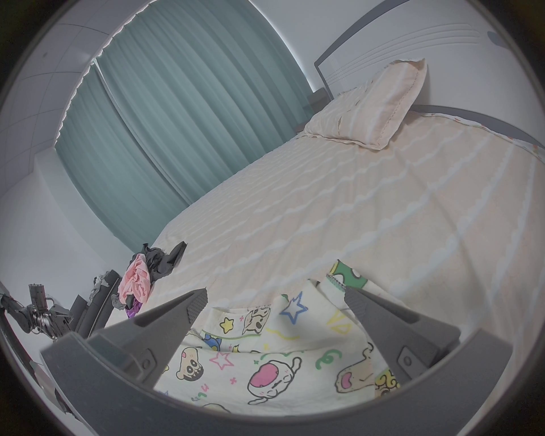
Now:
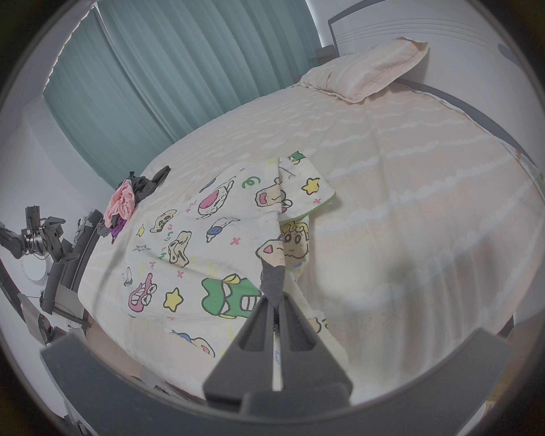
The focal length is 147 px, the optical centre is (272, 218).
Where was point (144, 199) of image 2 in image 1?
[160, 279]
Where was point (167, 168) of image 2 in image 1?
[182, 244]
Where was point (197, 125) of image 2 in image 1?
[208, 187]
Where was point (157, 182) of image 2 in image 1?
[173, 262]
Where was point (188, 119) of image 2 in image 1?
[199, 181]
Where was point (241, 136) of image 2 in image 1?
[262, 208]
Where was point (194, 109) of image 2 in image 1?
[203, 171]
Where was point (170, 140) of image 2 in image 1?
[182, 201]
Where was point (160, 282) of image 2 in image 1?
moved
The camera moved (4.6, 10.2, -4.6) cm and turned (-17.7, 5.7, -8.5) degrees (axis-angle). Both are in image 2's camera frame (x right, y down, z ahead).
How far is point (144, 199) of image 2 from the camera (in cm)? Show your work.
Same point in image 1: (160, 279)
Lens distortion: too large to triangulate
Depth ≈ 47.6 cm
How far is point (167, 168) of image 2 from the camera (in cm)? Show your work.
Same point in image 1: (182, 244)
Lens distortion: too large to triangulate
Depth ≈ 52.2 cm
